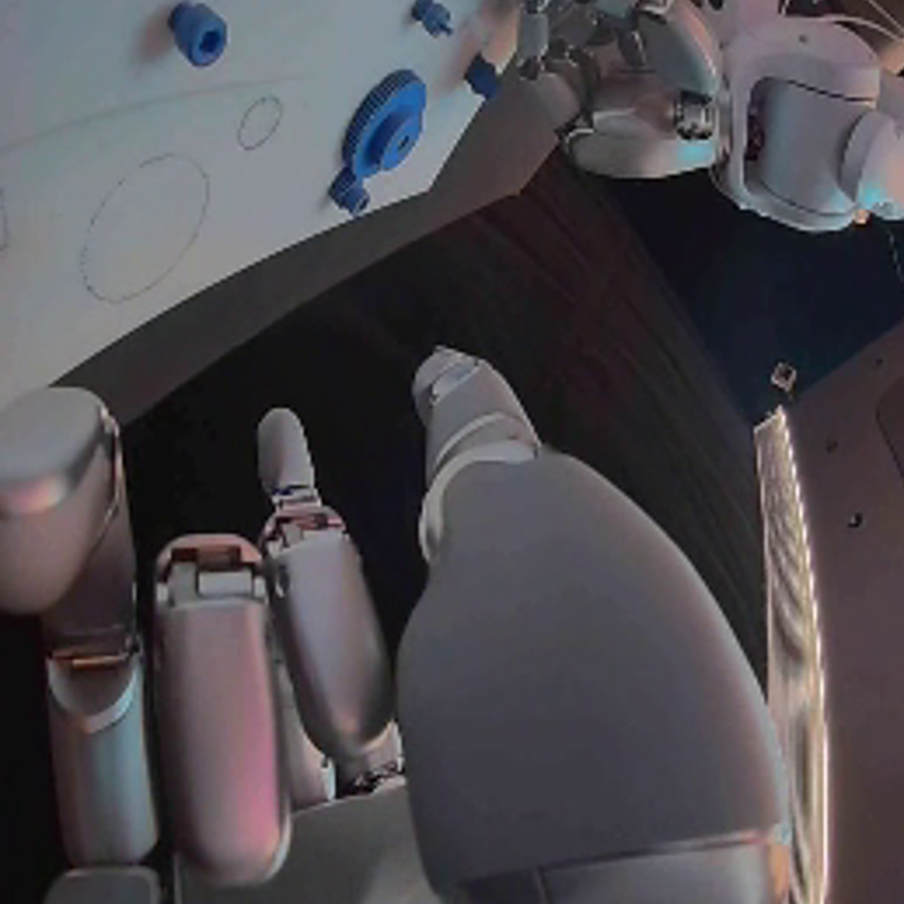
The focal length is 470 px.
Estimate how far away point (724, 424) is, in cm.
215.9
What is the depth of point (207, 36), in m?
0.10
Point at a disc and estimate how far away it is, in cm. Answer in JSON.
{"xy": [382, 130], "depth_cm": 23.3}
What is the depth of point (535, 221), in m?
1.54
